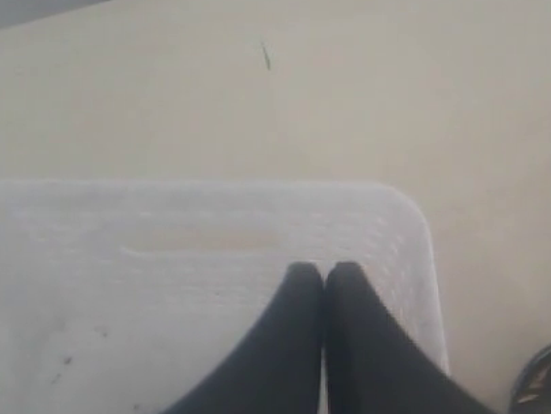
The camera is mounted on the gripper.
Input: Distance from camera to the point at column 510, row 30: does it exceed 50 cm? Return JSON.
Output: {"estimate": false}
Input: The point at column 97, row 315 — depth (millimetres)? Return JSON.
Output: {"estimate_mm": 280}
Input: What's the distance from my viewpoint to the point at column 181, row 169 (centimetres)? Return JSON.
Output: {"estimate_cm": 32}
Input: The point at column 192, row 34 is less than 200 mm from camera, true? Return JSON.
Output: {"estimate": false}
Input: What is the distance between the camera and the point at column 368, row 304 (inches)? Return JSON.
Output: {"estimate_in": 4}
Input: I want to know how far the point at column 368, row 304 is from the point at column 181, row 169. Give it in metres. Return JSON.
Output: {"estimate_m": 0.23}
